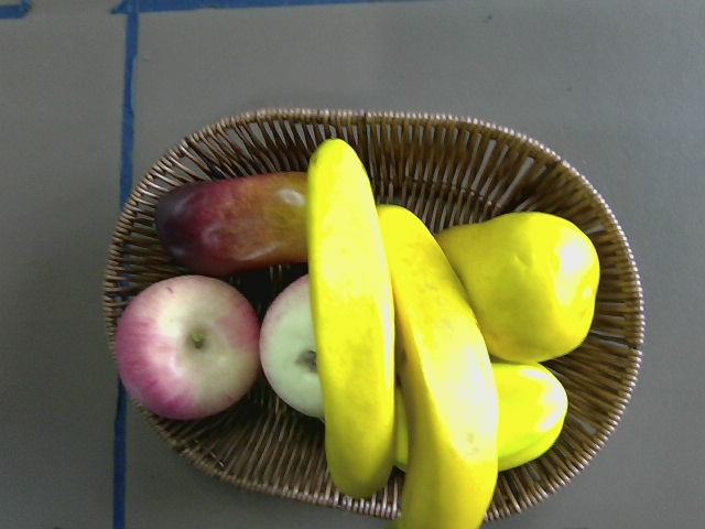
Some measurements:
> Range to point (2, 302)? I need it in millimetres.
392 millimetres.
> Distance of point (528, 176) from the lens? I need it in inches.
I'd say 10.9 inches.
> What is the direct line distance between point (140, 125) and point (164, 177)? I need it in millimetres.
The distance is about 75 millimetres.
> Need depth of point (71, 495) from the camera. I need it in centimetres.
I'd estimate 39.0 centimetres.
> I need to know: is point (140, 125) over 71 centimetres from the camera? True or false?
False
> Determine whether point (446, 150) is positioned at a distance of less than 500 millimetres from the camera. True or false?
True
